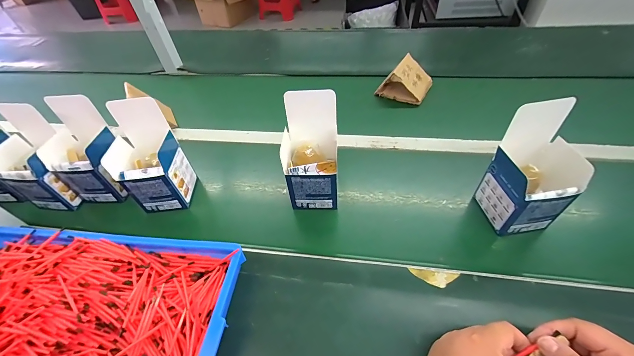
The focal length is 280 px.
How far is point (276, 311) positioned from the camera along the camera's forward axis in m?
0.388

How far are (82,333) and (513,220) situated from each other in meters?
0.590

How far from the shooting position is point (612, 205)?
0.699m

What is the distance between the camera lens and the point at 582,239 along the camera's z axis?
0.563 meters

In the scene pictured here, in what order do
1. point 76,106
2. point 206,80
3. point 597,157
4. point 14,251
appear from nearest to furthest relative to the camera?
point 14,251 → point 76,106 → point 597,157 → point 206,80

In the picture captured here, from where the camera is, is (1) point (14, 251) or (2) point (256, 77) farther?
(2) point (256, 77)

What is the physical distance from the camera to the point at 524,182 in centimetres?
36.2

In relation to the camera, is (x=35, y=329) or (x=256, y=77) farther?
(x=256, y=77)

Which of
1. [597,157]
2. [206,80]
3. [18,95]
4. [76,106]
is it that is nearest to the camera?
[76,106]

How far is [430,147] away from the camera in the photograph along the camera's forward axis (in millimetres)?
574

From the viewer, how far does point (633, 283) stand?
20.99 inches

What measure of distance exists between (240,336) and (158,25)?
2.695 ft

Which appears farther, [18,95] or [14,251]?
[18,95]

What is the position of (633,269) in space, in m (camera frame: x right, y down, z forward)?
(0.586, 0.170, 0.522)

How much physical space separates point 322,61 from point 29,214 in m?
0.796

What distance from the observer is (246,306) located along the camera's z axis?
0.392 m

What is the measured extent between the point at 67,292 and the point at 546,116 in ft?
2.252

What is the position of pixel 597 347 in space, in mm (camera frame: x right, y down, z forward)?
(271, 164, 271)

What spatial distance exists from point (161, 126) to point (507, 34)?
0.949 m

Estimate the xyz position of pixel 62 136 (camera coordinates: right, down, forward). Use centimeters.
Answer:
(-46.8, -7.7, 51.8)

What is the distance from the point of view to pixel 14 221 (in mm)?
480

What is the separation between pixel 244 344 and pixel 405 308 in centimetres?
21.5

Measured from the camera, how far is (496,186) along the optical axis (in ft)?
1.383
